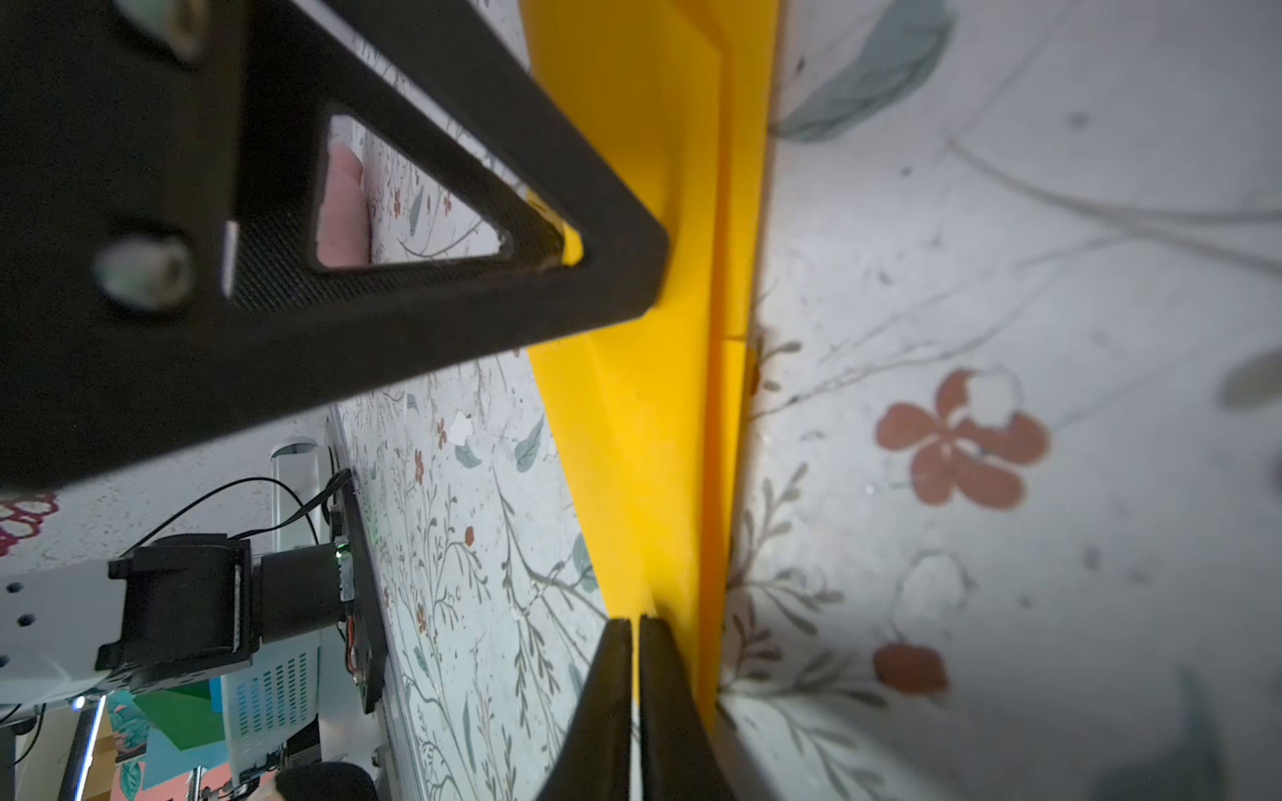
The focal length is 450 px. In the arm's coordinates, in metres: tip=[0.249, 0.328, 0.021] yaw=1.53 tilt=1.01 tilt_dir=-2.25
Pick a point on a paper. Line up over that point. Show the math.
Paper: at (667, 430)
Going straight down, the gripper lands at: (656, 636)
Gap right in the picture ≈ 0.010 m
Gap up in the picture ≈ 0.042 m
Picture right, in the arm's axes = (cos(yaw), sin(yaw)) = (cos(1.53), sin(1.53)) = (0.041, 0.999)
Picture up, in the arm's axes = (-sin(yaw), cos(yaw)) = (-0.999, 0.041)
Move = gap right × picture right + gap up × picture up = 0.010 × (0.041, 0.999) + 0.042 × (-0.999, 0.041) = (-0.042, 0.012) m
Target = tip + move = (0.249, 0.328) + (-0.042, 0.012) = (0.207, 0.340) m
Length of the move = √((-0.042)² + 0.012²) = 0.044 m
Lined up to begin with (within 0.02 m)? 0.044 ≥ 0.02, so no
